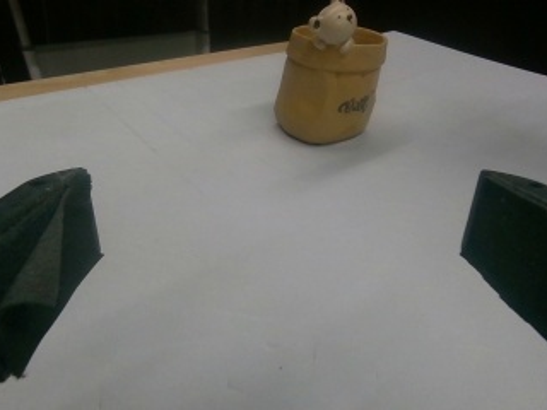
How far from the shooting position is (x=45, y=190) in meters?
0.070

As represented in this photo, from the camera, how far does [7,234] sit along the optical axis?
5.8 cm

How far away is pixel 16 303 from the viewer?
60 mm

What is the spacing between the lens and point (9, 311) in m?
0.059

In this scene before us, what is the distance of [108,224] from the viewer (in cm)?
28.3

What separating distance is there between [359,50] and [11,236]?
0.365 m

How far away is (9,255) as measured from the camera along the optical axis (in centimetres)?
5.8

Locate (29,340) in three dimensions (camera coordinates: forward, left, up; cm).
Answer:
(6.4, 4.3, -2.4)

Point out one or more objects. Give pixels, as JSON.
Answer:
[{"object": "pot", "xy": [332, 81]}]

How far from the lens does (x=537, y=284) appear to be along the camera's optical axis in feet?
0.237

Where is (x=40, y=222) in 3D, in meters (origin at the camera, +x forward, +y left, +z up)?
(0.066, 0.042, -0.003)

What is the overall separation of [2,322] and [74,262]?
20mm

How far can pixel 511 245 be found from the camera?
0.077m
